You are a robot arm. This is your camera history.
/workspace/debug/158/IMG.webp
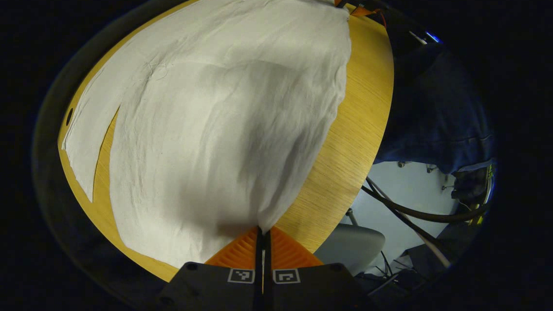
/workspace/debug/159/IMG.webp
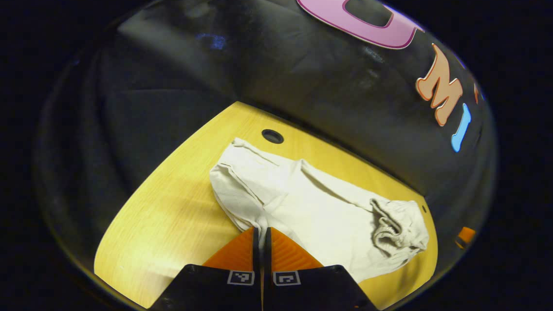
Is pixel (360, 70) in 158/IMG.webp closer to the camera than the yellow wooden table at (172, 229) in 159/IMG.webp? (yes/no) No.
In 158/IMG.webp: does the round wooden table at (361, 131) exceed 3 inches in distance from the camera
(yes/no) Yes.
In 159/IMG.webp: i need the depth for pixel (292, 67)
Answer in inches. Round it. 12
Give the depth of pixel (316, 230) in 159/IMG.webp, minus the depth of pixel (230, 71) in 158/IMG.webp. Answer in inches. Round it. 2
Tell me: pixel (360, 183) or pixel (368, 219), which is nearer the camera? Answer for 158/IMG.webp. pixel (360, 183)
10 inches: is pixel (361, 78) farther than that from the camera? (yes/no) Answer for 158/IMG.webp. No.
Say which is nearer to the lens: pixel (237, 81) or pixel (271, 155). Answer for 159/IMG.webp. pixel (271, 155)
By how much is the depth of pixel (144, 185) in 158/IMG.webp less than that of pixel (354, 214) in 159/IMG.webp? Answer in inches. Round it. 4
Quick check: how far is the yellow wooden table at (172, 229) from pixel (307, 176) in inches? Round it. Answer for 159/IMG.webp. 8
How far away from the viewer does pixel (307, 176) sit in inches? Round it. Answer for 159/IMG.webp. 10
